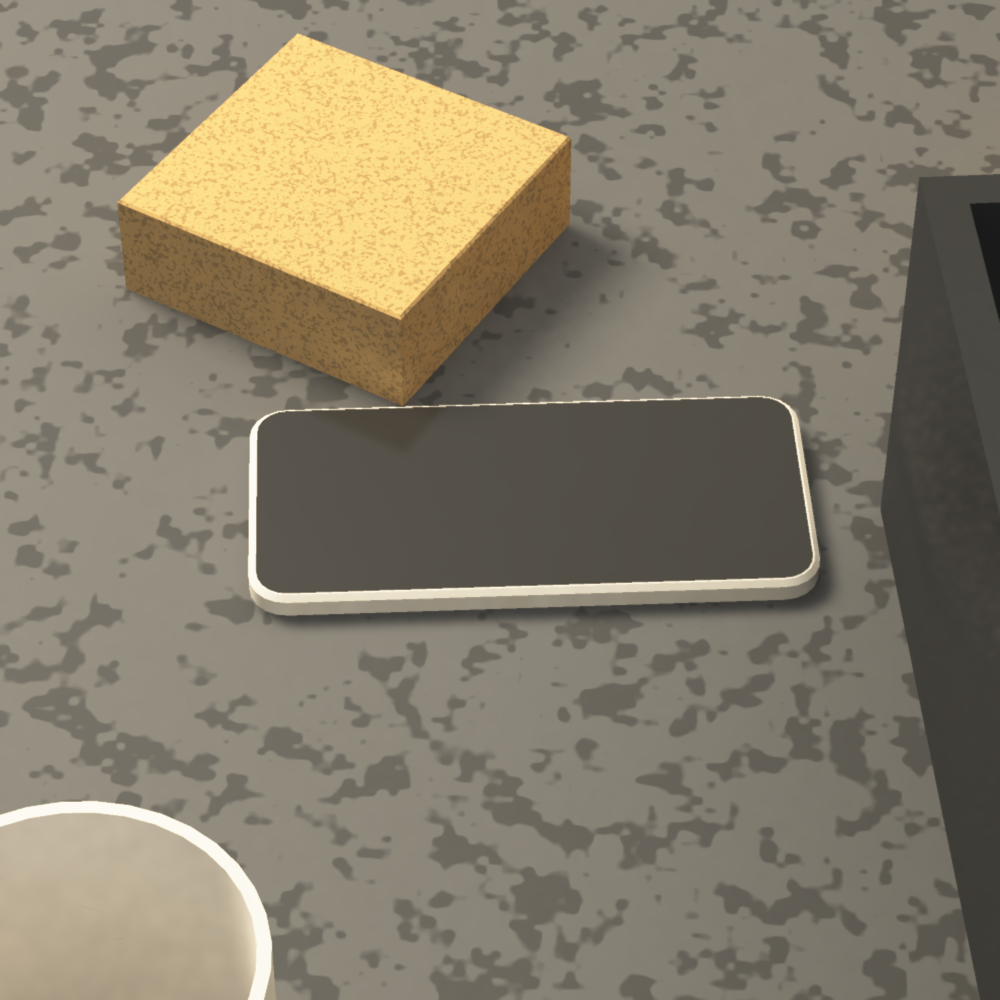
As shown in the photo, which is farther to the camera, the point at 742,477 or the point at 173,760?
the point at 742,477

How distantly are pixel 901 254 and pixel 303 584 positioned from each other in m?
0.228

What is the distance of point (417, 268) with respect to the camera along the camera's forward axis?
37.50 inches

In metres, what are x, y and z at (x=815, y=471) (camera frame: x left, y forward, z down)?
(-0.089, 0.945, -0.008)

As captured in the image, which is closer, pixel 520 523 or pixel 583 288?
pixel 520 523

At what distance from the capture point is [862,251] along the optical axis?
1012 mm

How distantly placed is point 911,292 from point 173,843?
0.269 metres

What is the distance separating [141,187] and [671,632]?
212mm

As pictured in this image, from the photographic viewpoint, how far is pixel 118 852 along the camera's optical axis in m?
0.719

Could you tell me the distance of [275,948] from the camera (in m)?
0.826

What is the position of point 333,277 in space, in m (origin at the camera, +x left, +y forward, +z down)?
(0.047, 0.950, -0.063)

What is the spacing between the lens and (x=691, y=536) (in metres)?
0.915

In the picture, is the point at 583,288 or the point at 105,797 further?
the point at 583,288

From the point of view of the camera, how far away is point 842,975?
0.820 metres

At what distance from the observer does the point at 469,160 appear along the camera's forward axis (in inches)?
38.85

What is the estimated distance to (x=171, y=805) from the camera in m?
0.858

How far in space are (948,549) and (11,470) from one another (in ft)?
0.903

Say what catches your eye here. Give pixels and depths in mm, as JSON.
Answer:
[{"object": "phone", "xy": [529, 506], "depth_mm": 923}]
